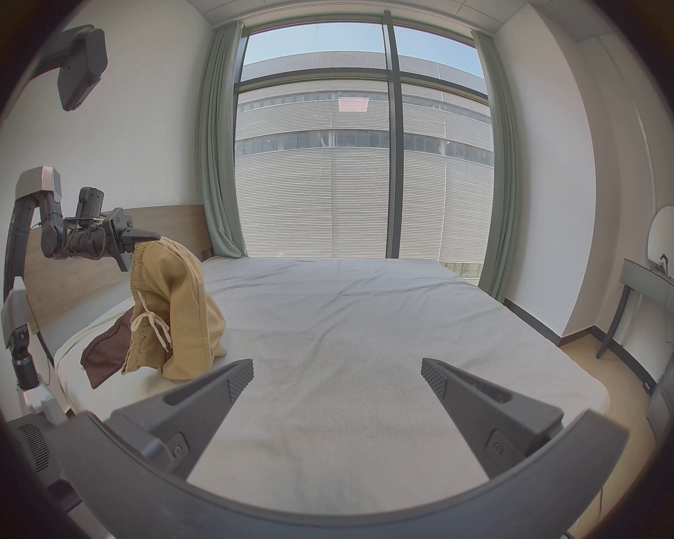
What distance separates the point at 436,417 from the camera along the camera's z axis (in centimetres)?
26.5

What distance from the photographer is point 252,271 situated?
1118mm

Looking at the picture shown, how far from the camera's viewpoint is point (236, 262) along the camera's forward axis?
4.279ft

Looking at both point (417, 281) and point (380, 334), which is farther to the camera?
point (417, 281)

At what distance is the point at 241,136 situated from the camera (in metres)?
1.276

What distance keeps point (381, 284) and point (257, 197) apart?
1.265 m

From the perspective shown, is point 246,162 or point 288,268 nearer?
point 288,268

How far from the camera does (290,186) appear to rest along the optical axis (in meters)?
1.428

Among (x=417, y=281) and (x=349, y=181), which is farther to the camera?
(x=349, y=181)

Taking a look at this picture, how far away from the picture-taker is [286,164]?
4.505ft

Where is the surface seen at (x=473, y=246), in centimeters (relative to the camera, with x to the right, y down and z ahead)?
(125.4, -21.3, 142.6)

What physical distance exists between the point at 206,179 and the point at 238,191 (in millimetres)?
294

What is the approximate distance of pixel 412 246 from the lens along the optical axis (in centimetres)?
146.4

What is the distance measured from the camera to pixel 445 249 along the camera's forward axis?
1461 millimetres

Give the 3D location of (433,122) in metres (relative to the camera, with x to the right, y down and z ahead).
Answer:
(0.824, -1.251, 1.168)

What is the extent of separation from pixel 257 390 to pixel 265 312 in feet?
1.139

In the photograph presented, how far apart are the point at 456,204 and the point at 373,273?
1027 mm

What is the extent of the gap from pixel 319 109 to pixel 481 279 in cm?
207.7

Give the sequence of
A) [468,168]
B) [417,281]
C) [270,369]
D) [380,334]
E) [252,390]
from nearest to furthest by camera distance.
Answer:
1. [252,390]
2. [270,369]
3. [380,334]
4. [417,281]
5. [468,168]

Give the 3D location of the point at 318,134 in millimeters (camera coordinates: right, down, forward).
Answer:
(-148, -1124, 1308)

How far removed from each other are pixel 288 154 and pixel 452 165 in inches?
54.98

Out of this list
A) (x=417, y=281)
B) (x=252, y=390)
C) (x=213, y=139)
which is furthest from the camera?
(x=213, y=139)

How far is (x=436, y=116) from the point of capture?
3.780 feet
